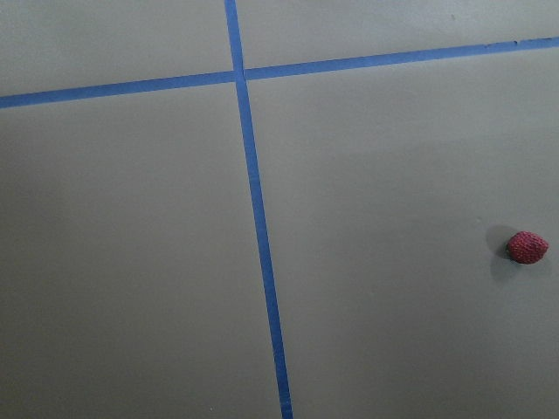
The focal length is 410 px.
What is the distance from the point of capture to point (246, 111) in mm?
369

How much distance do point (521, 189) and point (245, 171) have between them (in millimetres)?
265

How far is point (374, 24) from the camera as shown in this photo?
1.239 feet

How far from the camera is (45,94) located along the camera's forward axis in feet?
1.163

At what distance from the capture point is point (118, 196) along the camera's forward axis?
1.183 ft

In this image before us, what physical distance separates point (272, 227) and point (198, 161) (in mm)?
89

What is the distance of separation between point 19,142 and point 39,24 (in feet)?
0.347

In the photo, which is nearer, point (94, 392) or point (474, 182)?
point (94, 392)

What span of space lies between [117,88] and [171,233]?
137 mm

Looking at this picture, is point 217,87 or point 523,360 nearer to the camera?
point 217,87

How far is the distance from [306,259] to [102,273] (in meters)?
0.182

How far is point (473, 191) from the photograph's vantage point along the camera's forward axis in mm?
387

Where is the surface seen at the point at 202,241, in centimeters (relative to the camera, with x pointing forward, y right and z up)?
(36.7, -7.0, -2.7)

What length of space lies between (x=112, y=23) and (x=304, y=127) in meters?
0.194

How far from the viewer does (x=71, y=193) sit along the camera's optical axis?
1.172 ft

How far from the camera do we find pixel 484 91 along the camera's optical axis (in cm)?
38.7

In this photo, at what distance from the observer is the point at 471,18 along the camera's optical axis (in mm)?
385

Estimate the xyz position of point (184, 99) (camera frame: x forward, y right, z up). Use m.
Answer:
(0.365, -0.085, 0.101)

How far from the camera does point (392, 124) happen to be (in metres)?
0.380

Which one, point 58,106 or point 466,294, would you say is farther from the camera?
point 466,294

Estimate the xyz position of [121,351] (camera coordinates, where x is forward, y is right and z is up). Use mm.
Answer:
(362, -141, -124)
